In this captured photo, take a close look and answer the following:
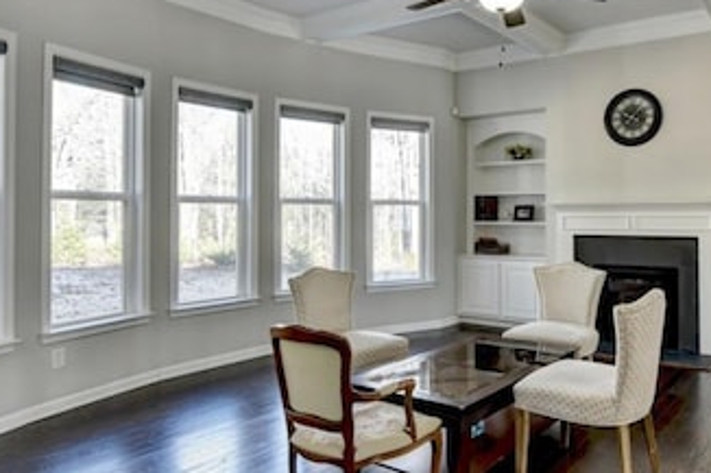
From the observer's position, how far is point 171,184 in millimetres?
5155

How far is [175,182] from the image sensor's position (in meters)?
5.20

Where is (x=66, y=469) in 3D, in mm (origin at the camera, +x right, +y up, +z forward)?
(-1435, -1188, 3515)

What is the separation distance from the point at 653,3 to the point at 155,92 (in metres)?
4.17

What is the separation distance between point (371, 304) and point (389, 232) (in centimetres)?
81

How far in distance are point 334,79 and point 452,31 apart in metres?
1.27

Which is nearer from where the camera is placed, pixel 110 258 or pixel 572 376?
pixel 572 376

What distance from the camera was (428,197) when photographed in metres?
6.79

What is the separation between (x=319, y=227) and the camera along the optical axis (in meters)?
6.22

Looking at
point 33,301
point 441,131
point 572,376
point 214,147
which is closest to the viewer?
point 572,376

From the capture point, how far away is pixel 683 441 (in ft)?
11.0

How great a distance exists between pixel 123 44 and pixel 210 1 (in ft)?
2.85

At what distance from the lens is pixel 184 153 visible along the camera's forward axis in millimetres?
5293

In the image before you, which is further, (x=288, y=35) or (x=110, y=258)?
(x=288, y=35)

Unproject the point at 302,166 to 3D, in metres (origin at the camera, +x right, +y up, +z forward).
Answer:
(-0.47, 0.69, 6.07)

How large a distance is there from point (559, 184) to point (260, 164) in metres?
2.99

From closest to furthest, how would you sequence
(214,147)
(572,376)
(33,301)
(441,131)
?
(572,376) → (33,301) → (214,147) → (441,131)

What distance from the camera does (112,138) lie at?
485 cm

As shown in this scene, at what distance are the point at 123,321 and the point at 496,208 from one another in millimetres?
4015

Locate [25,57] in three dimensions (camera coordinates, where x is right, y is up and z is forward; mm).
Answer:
(-1981, 1117, 4120)

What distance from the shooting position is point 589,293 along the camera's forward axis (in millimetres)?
4396

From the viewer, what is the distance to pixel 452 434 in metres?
2.86

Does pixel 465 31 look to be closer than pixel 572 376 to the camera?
No
